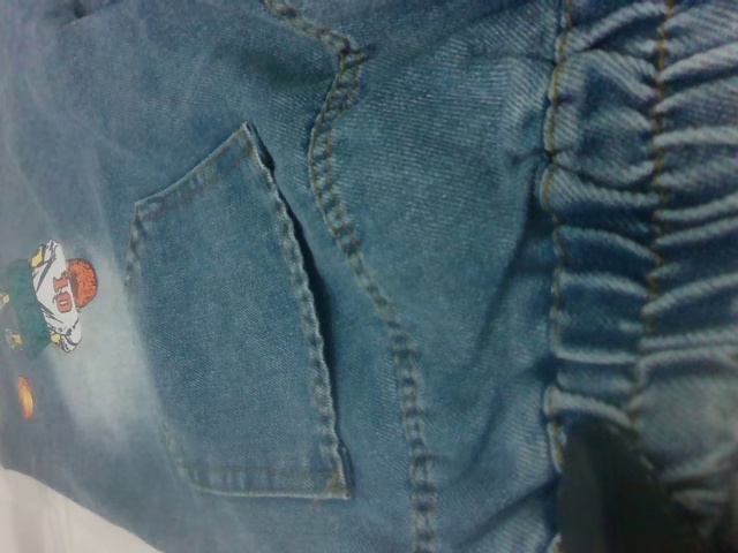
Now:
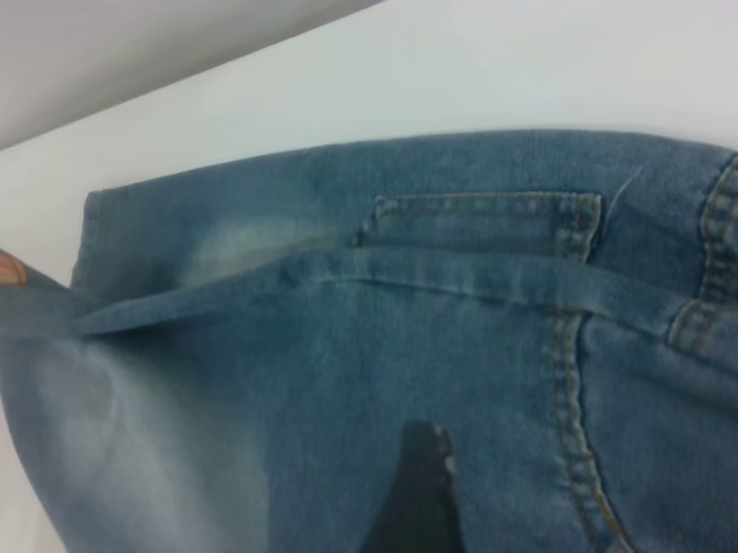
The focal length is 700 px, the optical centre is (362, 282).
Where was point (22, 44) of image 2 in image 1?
out of view
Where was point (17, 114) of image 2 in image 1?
out of view
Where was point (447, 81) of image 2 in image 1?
out of view
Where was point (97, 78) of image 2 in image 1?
out of view
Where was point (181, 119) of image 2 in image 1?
out of view
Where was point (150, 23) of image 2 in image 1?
out of view
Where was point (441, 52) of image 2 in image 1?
out of view
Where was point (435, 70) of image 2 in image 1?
out of view
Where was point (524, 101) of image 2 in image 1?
out of view
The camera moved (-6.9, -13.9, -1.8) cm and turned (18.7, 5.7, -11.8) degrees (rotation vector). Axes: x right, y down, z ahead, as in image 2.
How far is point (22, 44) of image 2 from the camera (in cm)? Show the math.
In image 1: out of view, so can't triangulate
Estimated depth ≈ 51.2 cm
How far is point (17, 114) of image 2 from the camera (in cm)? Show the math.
In image 1: out of view, so can't triangulate
Estimated depth ≈ 60.6 cm
